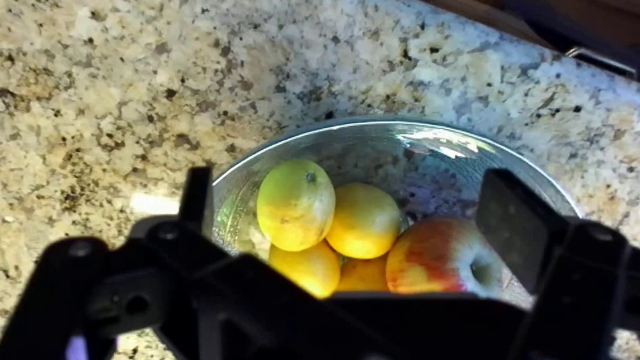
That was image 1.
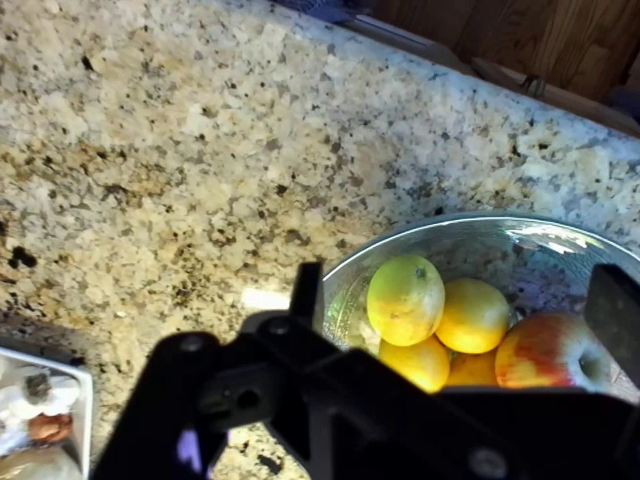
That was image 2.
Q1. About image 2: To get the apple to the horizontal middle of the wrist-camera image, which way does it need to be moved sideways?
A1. Left.

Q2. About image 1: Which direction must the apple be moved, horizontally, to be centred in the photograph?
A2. Left.

